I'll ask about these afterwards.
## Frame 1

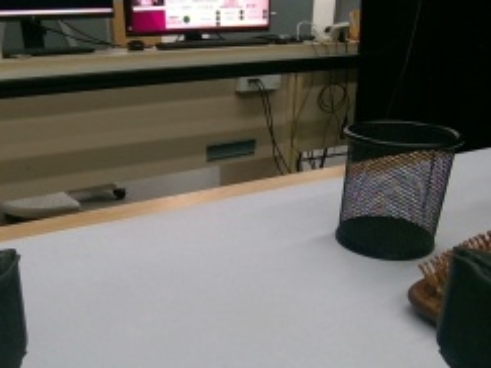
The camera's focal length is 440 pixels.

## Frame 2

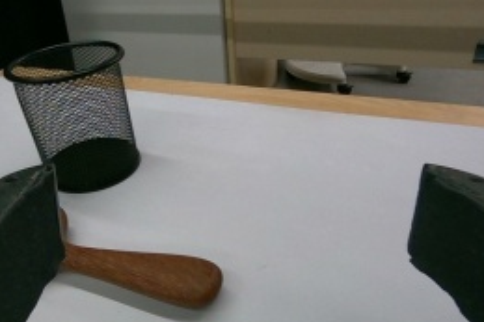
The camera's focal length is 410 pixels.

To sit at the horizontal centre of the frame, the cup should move right.
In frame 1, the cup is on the right.
